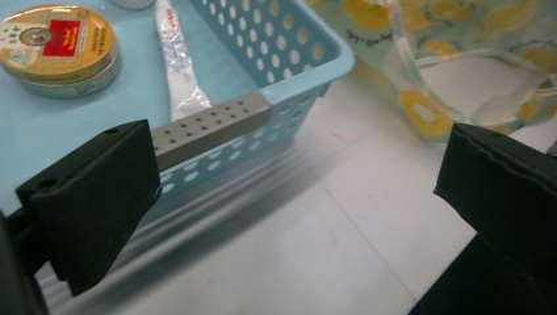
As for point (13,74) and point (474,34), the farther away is point (474,34).
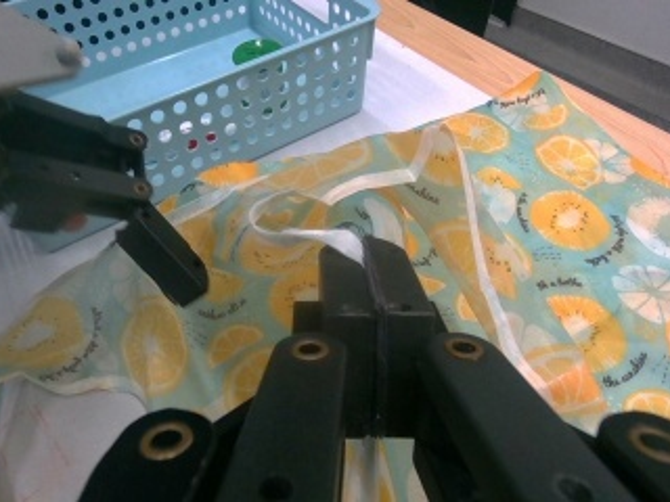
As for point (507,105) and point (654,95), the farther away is point (654,95).
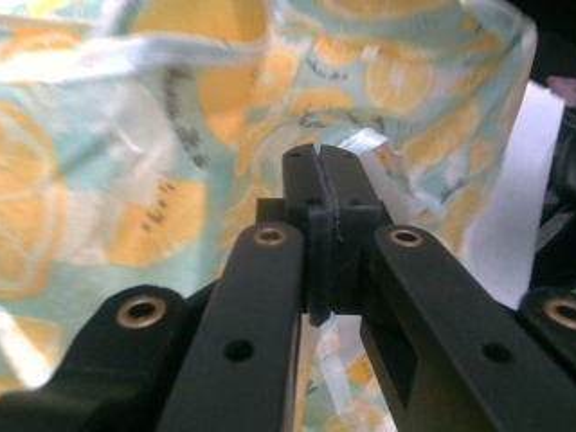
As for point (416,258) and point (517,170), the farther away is point (517,170).
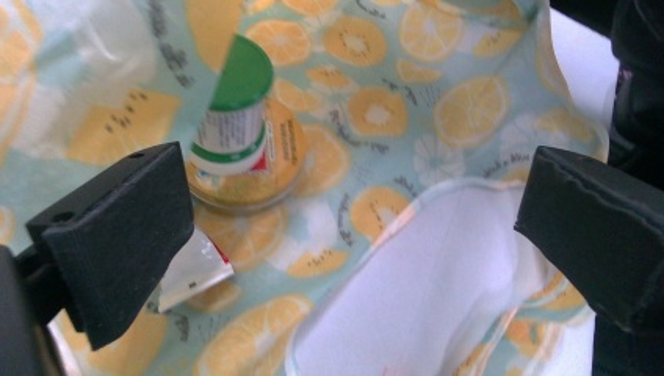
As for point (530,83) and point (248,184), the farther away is point (530,83).
